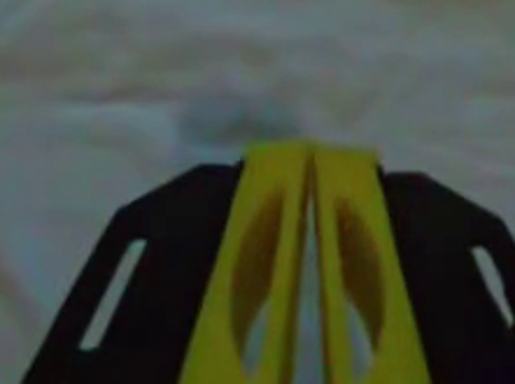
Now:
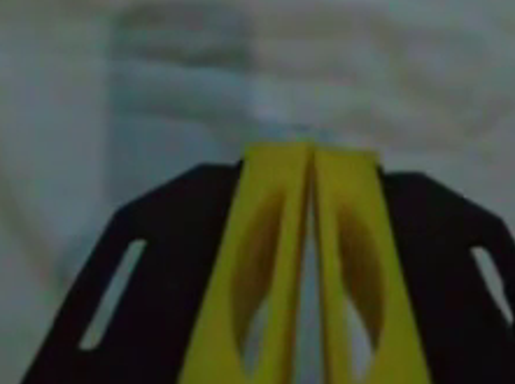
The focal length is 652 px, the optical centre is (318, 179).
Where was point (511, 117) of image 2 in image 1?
[379, 103]
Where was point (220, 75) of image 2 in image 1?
[124, 108]
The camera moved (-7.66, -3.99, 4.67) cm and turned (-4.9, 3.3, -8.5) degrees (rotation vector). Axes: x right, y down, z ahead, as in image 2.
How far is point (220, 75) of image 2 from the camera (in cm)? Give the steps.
In image 1: (124, 108)
Lens distortion: too large to triangulate
Depth by eye ≈ 29.9 cm
